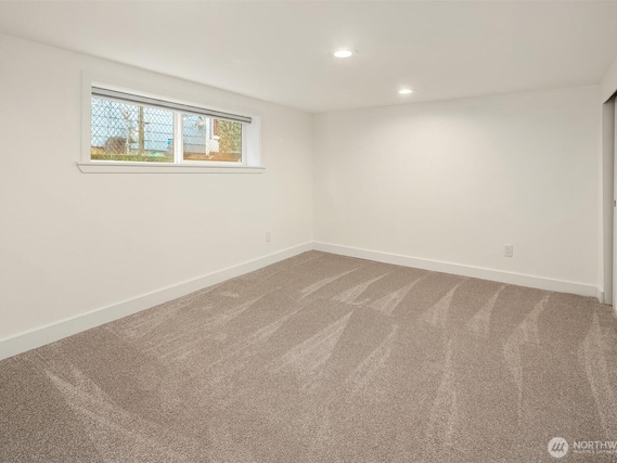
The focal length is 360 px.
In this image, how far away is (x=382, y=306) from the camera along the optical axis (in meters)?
3.29

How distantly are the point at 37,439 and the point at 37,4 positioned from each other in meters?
2.14

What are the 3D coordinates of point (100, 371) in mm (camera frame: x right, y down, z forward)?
(-1268, 852, 2188)

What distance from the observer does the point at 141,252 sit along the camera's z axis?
124 inches

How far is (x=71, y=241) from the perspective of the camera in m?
2.64

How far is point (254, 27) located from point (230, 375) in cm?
207

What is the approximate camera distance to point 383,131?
4.73 metres

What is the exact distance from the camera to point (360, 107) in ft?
15.7

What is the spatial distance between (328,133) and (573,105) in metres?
2.81

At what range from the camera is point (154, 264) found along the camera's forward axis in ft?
10.7

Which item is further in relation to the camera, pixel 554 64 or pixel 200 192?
pixel 200 192

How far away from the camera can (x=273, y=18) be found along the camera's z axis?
203 cm

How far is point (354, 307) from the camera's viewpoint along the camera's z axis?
3258mm

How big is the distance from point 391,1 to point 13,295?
2.89m

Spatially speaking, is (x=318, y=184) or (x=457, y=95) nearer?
(x=457, y=95)

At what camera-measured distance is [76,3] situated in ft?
6.06

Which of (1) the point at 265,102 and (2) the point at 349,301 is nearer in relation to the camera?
(2) the point at 349,301

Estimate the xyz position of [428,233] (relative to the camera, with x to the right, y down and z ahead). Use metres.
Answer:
(1.48, 0.03, 4.54)

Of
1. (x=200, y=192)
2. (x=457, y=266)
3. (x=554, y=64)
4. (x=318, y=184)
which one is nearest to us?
(x=554, y=64)

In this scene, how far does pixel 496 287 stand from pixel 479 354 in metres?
1.63

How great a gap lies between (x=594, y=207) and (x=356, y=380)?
304 cm

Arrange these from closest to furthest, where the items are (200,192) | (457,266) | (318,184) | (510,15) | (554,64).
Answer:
(510,15), (554,64), (200,192), (457,266), (318,184)

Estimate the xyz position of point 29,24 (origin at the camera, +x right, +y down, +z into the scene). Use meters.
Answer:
(-1.63, -1.21, 2.09)
